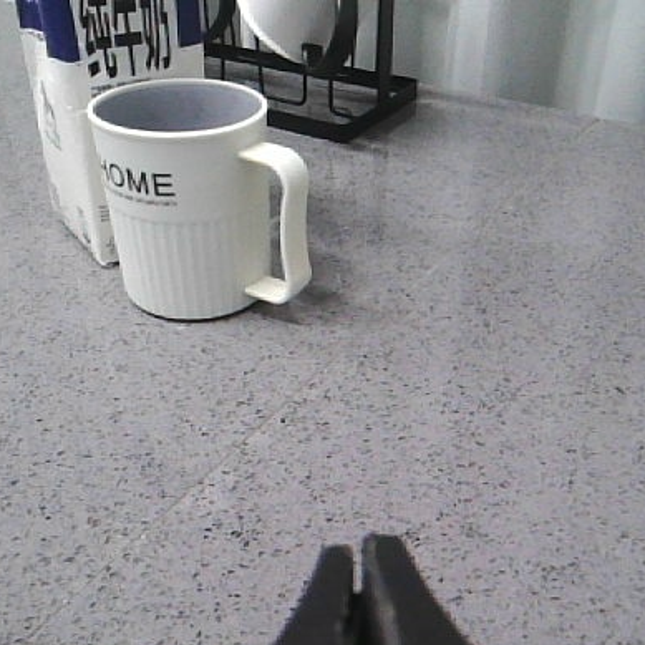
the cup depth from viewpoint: 339 millimeters
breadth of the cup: 90 millimeters
